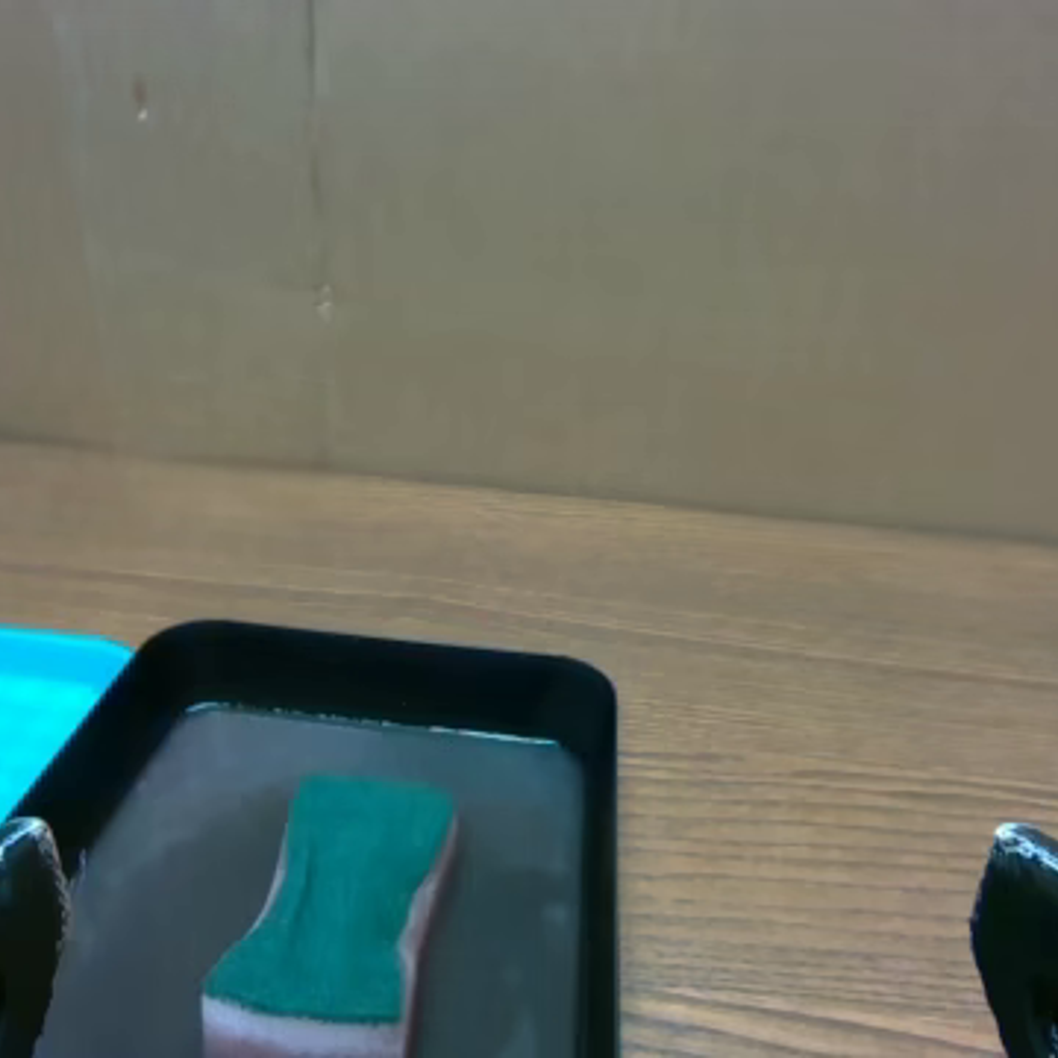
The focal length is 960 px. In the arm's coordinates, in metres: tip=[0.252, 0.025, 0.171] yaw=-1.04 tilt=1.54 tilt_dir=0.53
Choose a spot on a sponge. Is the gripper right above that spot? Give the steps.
Sponge: at (310, 985)
Where the gripper would land: below the picture
Error right in the picture ≈ -0.047 m
Error up in the picture ≈ 0.106 m
Picture right, in the arm's axes = (cos(yaw), sin(yaw)) = (cos(-1.04), sin(-1.04)) = (0.506, -0.862)
Picture up, in the arm's axes = (-sin(yaw), cos(yaw)) = (0.862, 0.506)
Move = error right * picture right + error up * picture up = -0.047 * (0.506, -0.862) + 0.106 * (0.862, 0.506) = (0.068, 0.094) m
New position = tip + move = (0.252, 0.025) + (0.068, 0.094) = (0.320, 0.119) m
Distance to move = sqrt(0.068^2 + 0.094^2) = 0.116 m
Lined up (within 0.02 m)? 0.116 >= 0.02, so no
